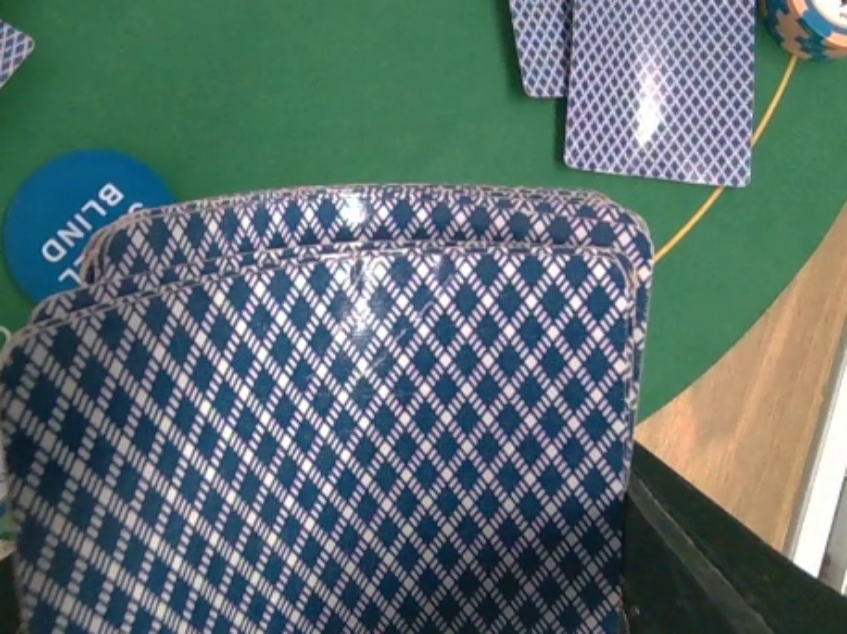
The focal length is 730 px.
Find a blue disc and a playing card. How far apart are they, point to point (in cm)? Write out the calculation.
Blue disc: at (84, 190), depth: about 20.6 cm
Playing card: at (660, 78), depth: about 22.8 cm
Difference across the image: about 17.6 cm
Depth difference = 22.8 - 20.6 = 2.2 cm
Straight-line distance = sqrt(difference across the image^2 + depth difference^2) = sqrt(17.6^2 + 2.2^2) = 17.7 cm
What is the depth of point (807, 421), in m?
0.23
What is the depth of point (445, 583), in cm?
7.0
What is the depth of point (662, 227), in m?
0.23
